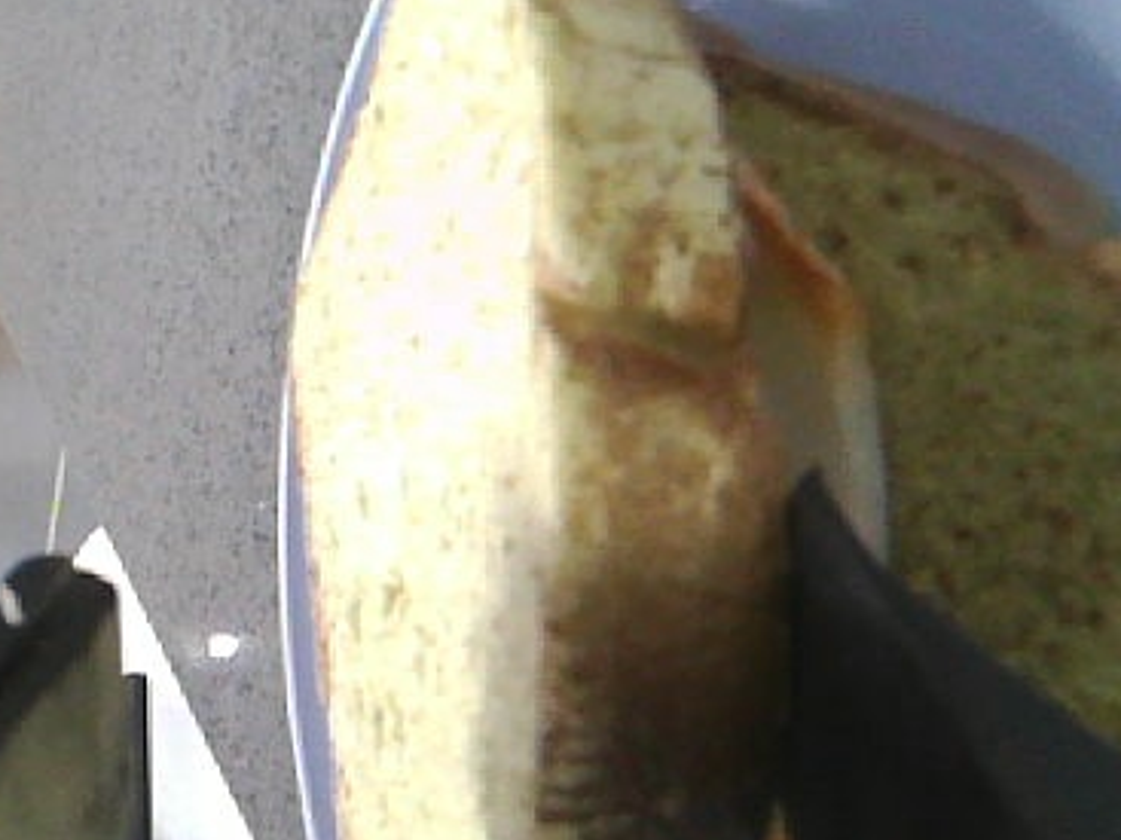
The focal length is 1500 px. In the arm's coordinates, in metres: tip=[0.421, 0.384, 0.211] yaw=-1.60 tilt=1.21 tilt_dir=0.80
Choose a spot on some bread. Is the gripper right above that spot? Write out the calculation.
Bread: at (545, 456)
Where the gripper would land: (489, 659)
Gap right in the image ~ 0.017 m
Gap up in the image ~ 0.012 m
Image right, in the arm's axes = (cos(yaw), sin(yaw)) = (cos(-1.60), sin(-1.60)) = (-0.029, -1.000)
Image up, in the arm's axes = (-sin(yaw), cos(yaw)) = (1.000, -0.029)
Move = gap right * image right + gap up * image up = 0.017 * (-0.029, -1.000) + 0.012 * (1.000, -0.029) = (0.012, -0.017) m
New position = tip + move = (0.421, 0.384) + (0.012, -0.017) = (0.433, 0.367) m
Distance to move = sqrt(0.012**2 + (-0.017)**2) = 0.021 m
Lined up (within 0.02 m)? 0.021 >= 0.02, so no
